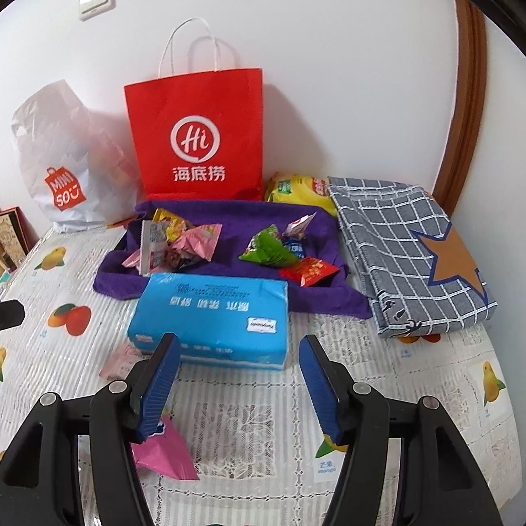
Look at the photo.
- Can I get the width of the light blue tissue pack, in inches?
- The light blue tissue pack has a width of 3.6 in.
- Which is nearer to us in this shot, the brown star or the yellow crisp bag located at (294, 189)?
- Of the brown star and the yellow crisp bag located at (294, 189), the one in front from the camera's view is the brown star.
